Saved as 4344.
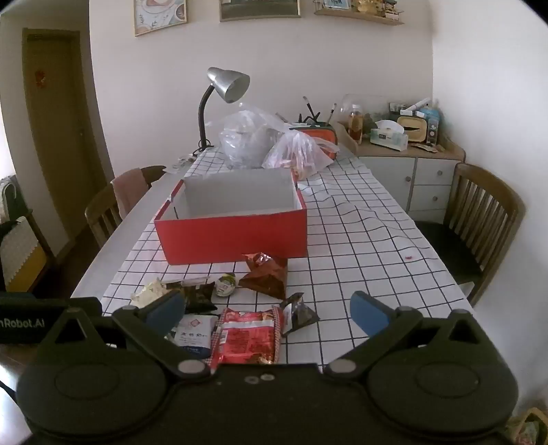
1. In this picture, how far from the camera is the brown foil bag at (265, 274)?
15.6 inches
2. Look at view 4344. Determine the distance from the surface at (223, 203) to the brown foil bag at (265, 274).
12.1 inches
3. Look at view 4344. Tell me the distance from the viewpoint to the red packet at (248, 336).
12.3 inches
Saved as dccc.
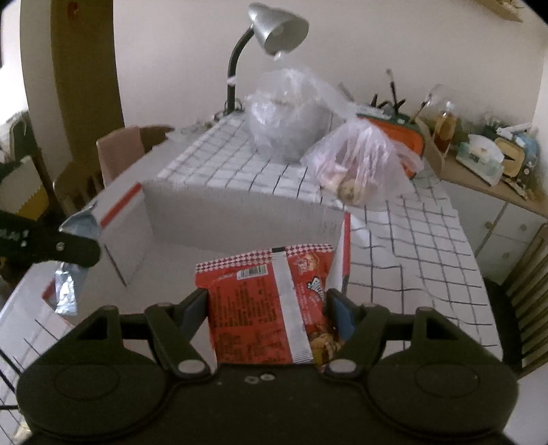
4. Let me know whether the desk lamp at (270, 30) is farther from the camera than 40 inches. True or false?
False
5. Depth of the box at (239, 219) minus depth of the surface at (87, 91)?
-49.9 inches
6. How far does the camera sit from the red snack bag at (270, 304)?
4.8 inches
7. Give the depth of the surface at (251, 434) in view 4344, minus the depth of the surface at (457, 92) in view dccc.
-25.1 inches
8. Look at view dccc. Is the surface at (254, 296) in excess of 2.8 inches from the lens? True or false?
True
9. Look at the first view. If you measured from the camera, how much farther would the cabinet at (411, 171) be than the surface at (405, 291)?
24.4 inches
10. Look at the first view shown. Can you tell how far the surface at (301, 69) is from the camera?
42.7 inches
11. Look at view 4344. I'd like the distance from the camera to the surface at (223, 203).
25.6 inches
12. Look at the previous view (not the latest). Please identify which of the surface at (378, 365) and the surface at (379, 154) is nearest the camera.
The surface at (378, 365)
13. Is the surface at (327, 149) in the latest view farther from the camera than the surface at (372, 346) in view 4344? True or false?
True
